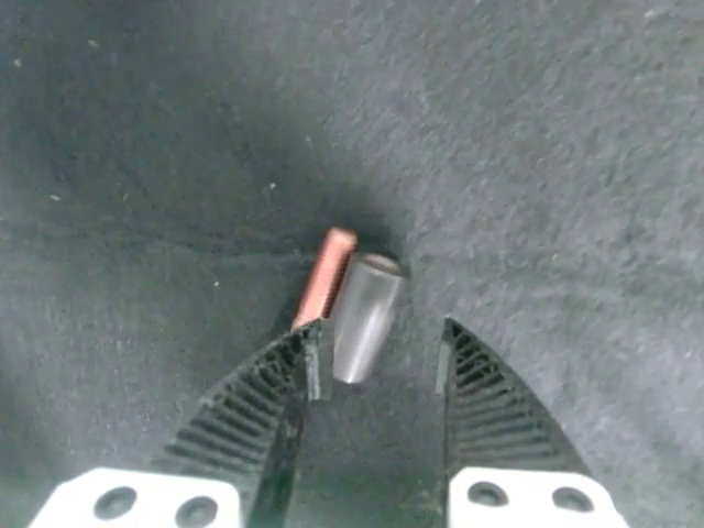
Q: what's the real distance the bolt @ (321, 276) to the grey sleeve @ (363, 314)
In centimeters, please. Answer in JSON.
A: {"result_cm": 2.0}
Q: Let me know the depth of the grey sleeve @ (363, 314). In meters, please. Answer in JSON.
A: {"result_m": 0.140}
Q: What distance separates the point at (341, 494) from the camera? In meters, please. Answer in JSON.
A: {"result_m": 0.176}
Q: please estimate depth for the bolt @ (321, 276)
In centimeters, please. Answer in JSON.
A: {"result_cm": 15.0}
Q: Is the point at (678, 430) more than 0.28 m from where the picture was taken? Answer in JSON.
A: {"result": false}
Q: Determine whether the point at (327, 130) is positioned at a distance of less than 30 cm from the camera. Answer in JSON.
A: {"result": true}
